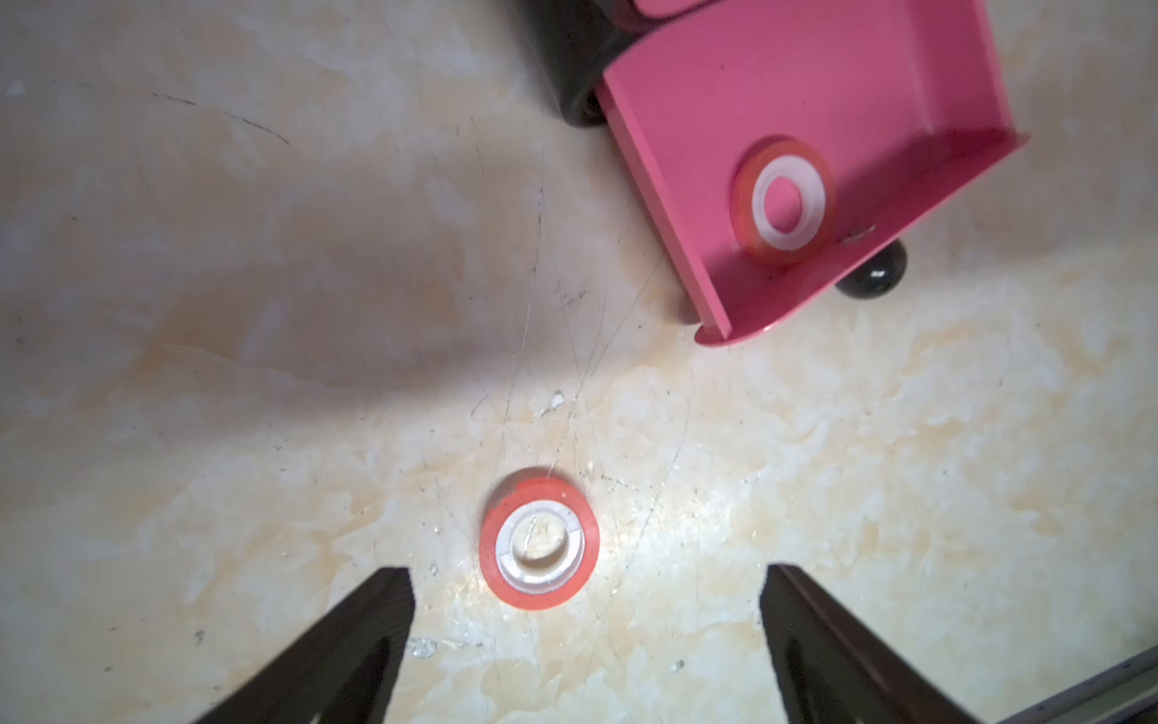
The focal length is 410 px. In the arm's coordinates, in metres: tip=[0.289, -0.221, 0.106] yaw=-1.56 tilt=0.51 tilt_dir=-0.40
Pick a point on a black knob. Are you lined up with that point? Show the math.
Black knob: at (874, 277)
Spot straight below the gripper: (537, 474)
Error right in the image ≈ 0.147 m
Error up in the image ≈ 0.083 m
Image right, in the arm's axes = (cos(yaw), sin(yaw)) = (cos(-1.56), sin(-1.56)) = (0.011, -1.000)
Image up, in the arm's axes = (-sin(yaw), cos(yaw)) = (1.000, 0.011)
Move = error right · image right + error up · image up = 0.147 · (0.011, -1.000) + 0.083 · (1.000, 0.011) = (0.085, -0.146) m
Goal = tip + move = (0.289, -0.221) + (0.085, -0.146) = (0.374, -0.367) m
Distance to move = √(0.085² + (-0.146)²) = 0.169 m
Lined up (within 0.02 m)? 0.169 ≥ 0.02, so no
